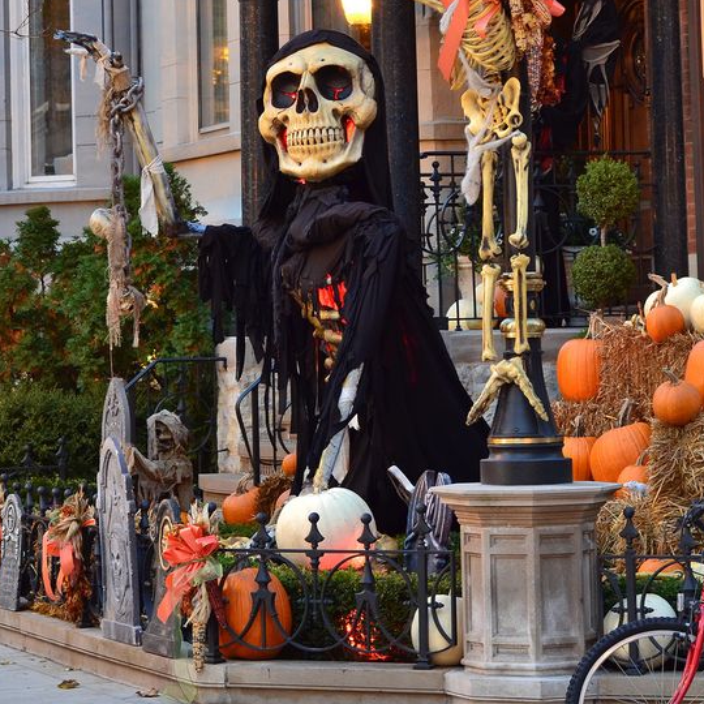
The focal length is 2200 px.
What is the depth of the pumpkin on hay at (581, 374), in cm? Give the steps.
Opposite edges: (579, 337), (579, 404)
Actual span ≈ 35.4 cm
Span in pixels = 404 - 337 = 67 px
Distance from the camera = focal length * actual span / span in pixels = 2200 * 35.4 / 67 = 1162.4 cm
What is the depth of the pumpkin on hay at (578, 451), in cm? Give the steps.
Opposite edges: (580, 414), (575, 481)
Actual span ≈ 34.5 cm
Span in pixels = sqrt((580 - 575)^2 + (481 - 414)^2) = 67 px
Distance from the camera = focal length * actual span / span in pixels = 2200 * 34.5 / 67 = 1132.8 cm
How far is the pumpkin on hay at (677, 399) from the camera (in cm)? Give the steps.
Opposite edges: (651, 402), (702, 402)
Actual span ≈ 24.9 cm
Span in pixels = 702 - 651 = 51 px
Distance from the camera = focal length * actual span / span in pixels = 2200 * 24.9 / 51 = 1074.1 cm
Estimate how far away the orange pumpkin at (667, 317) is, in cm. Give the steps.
Opposite edges: (658, 296), (658, 343)
Actual span ≈ 25.0 cm
Span in pixels = 343 - 296 = 47 px
Distance from the camera = focal length * actual span / span in pixels = 2200 * 25.0 / 47 = 1170.2 cm
